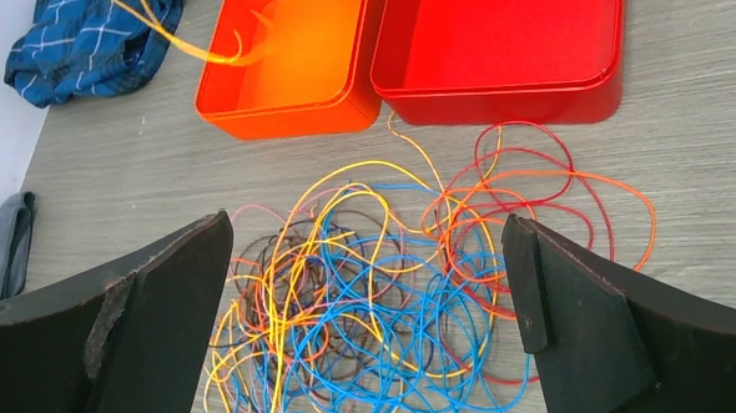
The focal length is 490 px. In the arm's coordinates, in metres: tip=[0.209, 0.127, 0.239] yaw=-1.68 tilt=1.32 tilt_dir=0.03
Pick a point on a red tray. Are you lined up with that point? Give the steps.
Red tray: pixel (503, 29)
Spot straight below the gripper: (529, 316)
Gap right in the picture ≈ 0.007 m, ignoring height (the point only appears left of the landing spot because of the viewpoint)
Gap up in the picture ≈ 0.237 m
Picture right, in the arm's axes = (cos(yaw), sin(yaw)) = (cos(-1.68), sin(-1.68)) = (-0.109, -0.994)
Picture up, in the arm's axes = (-sin(yaw), cos(yaw)) = (0.994, -0.109)
Move = gap right × picture right + gap up × picture up = 0.007 × (-0.109, -0.994) + 0.237 × (0.994, -0.109) = (0.235, -0.033) m
Target = tip + move = (0.209, 0.127) + (0.235, -0.033) = (0.444, 0.094) m
Distance to move = √(0.235² + (-0.033)²) = 0.237 m
Lined up (within 0.02 m)? 0.237 ≥ 0.02, so no
